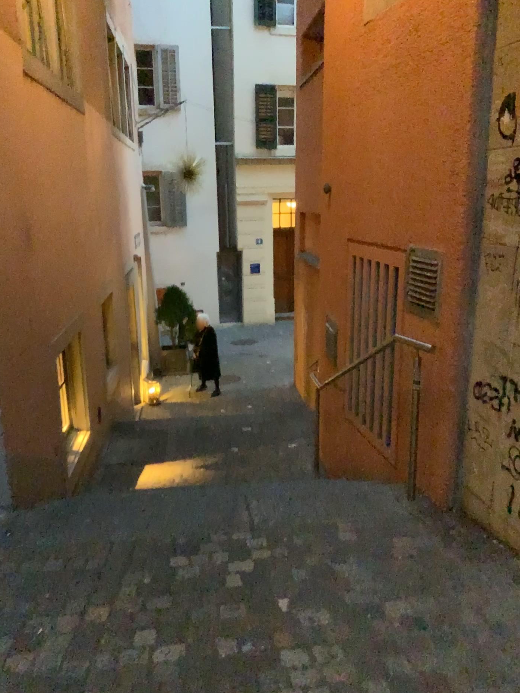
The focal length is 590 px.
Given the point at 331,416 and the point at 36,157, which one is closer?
the point at 36,157

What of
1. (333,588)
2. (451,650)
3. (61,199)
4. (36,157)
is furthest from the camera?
(61,199)

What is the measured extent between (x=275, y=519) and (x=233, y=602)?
0.74 metres

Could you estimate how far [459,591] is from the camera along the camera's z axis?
234 cm

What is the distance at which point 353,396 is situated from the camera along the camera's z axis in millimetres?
4305

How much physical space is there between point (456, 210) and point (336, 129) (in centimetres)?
193

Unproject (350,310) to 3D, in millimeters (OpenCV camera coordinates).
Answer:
(650, -258, 4250)

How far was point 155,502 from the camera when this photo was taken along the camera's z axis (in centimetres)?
327

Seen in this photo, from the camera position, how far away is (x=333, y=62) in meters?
4.27

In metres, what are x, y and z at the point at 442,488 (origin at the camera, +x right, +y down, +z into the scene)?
(0.95, 0.74, 3.10)

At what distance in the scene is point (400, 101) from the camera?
10.6ft

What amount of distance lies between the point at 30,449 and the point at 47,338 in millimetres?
839

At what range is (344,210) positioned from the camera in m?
4.29

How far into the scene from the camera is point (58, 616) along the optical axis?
7.41 feet

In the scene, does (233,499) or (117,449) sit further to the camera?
(117,449)

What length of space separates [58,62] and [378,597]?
4.43 meters

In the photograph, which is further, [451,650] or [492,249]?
[492,249]

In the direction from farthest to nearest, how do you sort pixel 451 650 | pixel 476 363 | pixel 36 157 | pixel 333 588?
1. pixel 36 157
2. pixel 476 363
3. pixel 333 588
4. pixel 451 650

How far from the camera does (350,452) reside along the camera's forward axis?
14.5ft

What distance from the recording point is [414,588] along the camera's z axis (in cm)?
237

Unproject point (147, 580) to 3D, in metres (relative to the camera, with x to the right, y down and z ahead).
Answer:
(-0.47, 0.98, 2.49)

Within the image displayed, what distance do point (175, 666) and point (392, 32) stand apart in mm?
3250

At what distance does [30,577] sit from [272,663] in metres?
1.17
